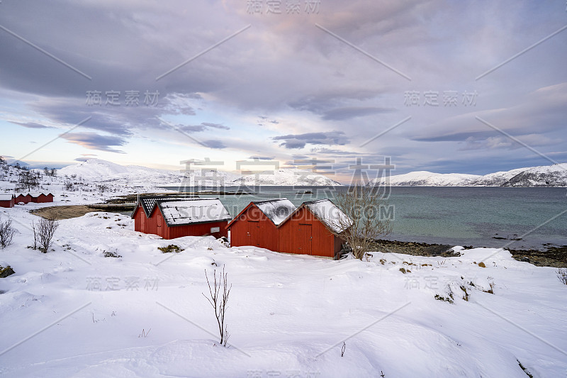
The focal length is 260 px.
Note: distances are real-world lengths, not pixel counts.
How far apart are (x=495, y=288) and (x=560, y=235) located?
3971cm

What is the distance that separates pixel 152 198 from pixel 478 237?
46.3 meters

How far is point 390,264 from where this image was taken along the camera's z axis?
59.3 feet

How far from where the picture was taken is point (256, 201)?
26453mm

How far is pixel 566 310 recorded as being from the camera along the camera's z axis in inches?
387

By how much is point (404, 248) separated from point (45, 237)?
34181 millimetres

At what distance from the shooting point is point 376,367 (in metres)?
5.07

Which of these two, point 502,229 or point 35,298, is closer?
point 35,298

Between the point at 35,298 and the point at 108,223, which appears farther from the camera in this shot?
the point at 108,223

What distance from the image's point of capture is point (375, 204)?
1900cm

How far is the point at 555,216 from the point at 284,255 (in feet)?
218

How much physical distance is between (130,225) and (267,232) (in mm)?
23165

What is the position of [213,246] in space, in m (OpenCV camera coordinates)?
(-6.50, 5.34, 24.05)

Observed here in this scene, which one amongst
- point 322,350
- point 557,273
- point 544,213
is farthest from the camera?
point 544,213

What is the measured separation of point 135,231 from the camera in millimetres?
31672

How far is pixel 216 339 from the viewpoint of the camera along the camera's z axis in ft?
21.7

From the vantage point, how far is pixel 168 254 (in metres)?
19.0

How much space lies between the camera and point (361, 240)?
2181 centimetres

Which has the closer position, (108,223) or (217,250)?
(217,250)

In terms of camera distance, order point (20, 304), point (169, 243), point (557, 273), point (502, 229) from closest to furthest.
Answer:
point (20, 304) → point (557, 273) → point (169, 243) → point (502, 229)

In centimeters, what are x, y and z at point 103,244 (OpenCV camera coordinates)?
(-1353, 415, 1939)

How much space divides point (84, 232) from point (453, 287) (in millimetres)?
32552

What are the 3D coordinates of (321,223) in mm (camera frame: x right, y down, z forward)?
(3253, 2919, 22172)
